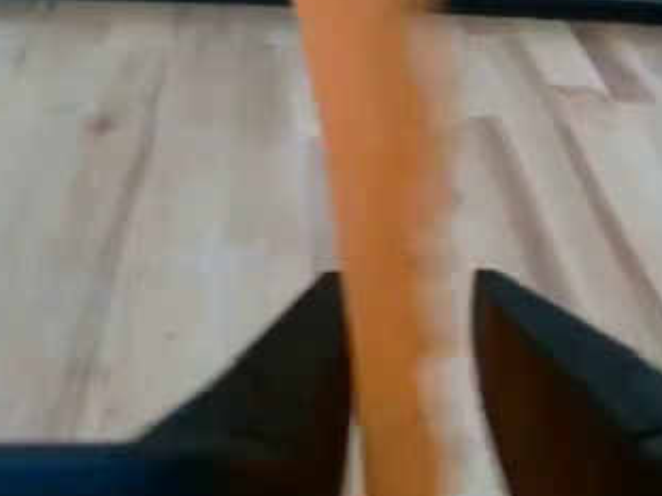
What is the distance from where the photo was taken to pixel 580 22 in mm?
536

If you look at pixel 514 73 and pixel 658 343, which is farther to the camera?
pixel 514 73

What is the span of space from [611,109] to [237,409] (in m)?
0.45

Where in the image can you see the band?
[382,133]

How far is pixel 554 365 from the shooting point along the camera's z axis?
73 mm

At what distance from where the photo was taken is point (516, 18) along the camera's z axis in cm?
53.4

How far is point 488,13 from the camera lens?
53.2cm

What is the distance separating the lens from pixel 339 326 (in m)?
0.09

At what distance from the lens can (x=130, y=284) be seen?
12.88 inches

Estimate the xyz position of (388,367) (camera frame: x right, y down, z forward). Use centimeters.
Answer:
(0.8, 1.6, 9.3)

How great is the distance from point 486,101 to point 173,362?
0.27m

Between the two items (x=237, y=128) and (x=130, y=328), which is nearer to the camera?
(x=130, y=328)

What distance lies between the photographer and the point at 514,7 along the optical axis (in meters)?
0.53

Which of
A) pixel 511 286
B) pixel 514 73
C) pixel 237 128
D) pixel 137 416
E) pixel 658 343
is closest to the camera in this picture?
pixel 511 286

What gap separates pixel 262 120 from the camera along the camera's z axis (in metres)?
0.42

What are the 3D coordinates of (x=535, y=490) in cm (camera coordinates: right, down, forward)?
(2.4, 2.8, 8.1)

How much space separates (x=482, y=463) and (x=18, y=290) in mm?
217

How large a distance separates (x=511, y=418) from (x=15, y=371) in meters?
0.26
